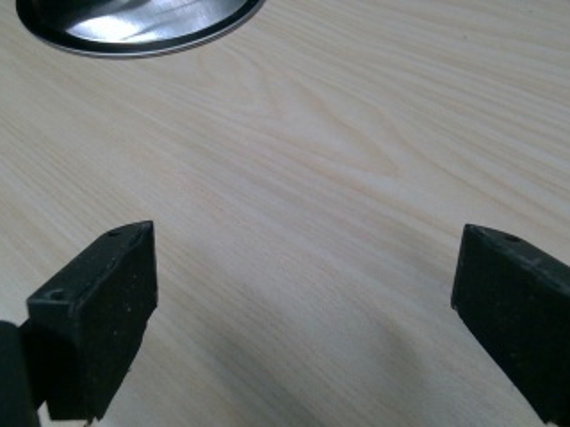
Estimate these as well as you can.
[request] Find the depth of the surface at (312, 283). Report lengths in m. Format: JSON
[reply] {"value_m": 0.131}
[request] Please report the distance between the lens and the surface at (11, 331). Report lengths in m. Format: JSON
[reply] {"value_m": 0.055}
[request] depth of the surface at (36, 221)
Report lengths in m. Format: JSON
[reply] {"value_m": 0.139}
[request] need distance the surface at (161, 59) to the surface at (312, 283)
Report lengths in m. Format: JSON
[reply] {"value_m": 0.138}
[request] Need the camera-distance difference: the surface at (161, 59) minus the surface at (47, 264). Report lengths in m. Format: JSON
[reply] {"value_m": 0.061}
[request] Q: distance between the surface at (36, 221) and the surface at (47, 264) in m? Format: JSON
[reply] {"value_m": 0.020}
